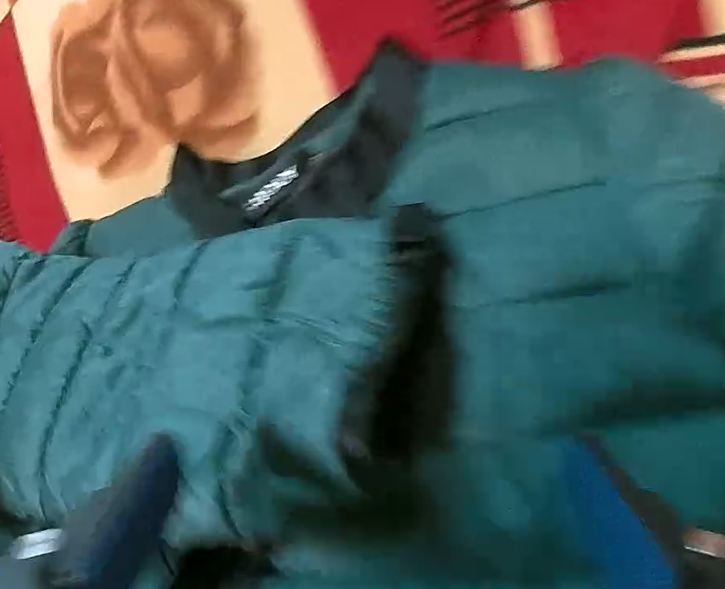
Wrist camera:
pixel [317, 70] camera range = 27.7 centimetres
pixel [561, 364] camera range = 15.6 centimetres
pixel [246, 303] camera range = 18.0 centimetres
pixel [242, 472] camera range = 14.3 centimetres
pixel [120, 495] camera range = 7.8 centimetres
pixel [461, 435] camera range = 15.4 centimetres
